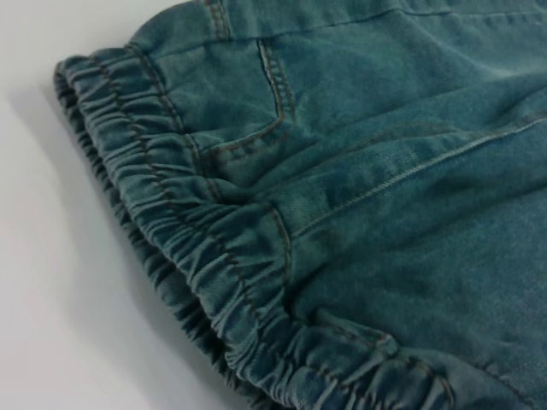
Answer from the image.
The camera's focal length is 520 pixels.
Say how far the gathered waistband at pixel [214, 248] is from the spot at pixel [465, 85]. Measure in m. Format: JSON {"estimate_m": 0.207}
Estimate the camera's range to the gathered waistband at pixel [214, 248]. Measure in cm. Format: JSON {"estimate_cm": 20.4}
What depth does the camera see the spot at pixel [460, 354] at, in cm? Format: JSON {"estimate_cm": 22.3}
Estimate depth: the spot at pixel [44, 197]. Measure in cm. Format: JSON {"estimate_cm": 21.6}
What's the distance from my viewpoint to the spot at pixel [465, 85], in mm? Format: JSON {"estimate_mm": 323}
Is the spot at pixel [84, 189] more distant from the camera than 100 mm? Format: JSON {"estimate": true}
